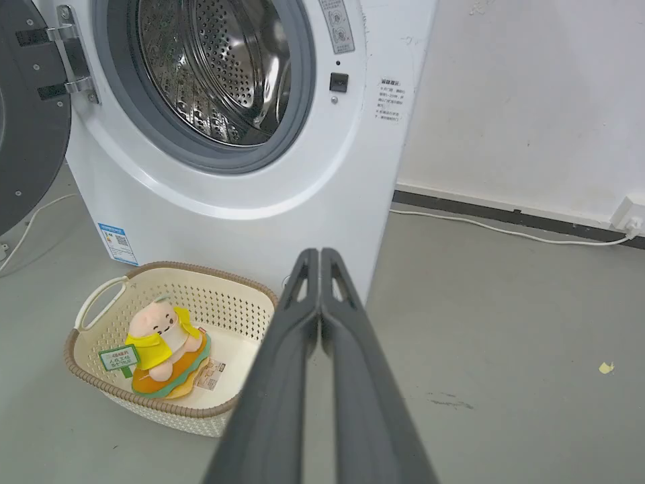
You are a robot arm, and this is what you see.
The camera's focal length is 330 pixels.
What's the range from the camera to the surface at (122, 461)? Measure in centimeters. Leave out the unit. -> 48.9
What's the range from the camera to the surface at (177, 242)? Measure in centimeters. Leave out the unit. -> 65.9
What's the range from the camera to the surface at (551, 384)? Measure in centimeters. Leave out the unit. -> 64.0
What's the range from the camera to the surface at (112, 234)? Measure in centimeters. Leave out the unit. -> 70.5
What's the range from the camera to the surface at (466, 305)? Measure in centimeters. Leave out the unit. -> 78.1
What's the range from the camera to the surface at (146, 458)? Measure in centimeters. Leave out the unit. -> 49.5
